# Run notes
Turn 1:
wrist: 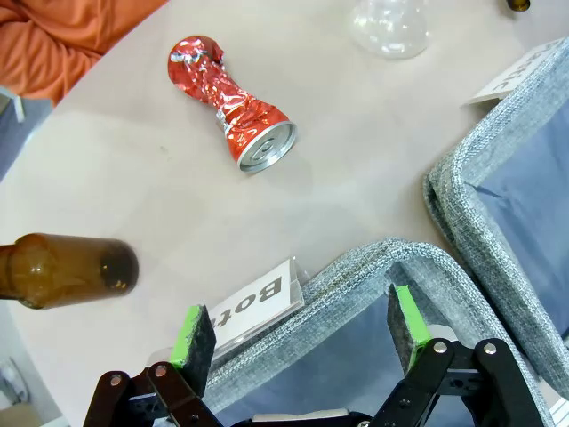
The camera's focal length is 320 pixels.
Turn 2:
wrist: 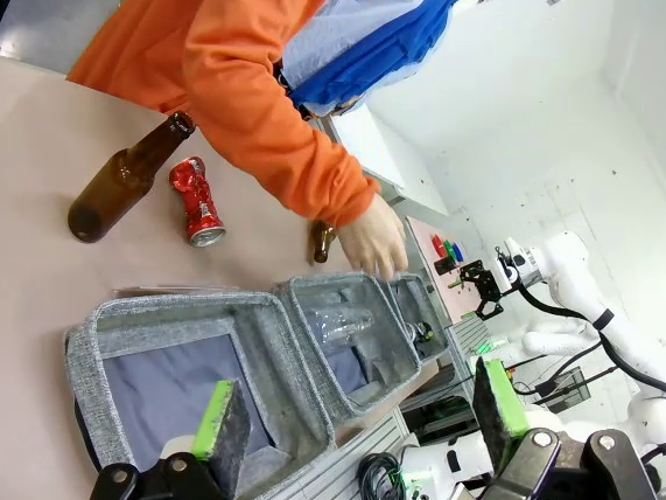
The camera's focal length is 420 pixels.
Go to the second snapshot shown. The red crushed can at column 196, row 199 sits 569 millimetres from the camera.
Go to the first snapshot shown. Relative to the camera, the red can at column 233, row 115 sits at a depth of 223 millimetres.
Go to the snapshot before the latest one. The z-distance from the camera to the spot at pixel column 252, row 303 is 213 millimetres.
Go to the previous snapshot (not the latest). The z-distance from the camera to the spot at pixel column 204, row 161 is 272 millimetres.
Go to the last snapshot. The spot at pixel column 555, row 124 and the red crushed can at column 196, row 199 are 3760 millimetres apart.
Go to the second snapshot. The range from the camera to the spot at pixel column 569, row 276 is 817 millimetres.
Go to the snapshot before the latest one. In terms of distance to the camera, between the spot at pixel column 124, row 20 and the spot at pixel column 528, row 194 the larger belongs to the spot at pixel column 124, row 20.
